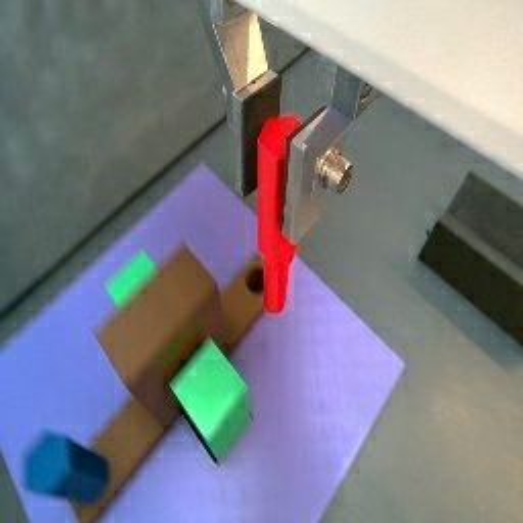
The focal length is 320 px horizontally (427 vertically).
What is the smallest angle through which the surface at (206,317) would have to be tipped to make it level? 89 deg.
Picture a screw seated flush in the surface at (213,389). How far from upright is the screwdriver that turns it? 2 deg.
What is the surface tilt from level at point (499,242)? 51 deg.
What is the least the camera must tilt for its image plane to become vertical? 56 deg.
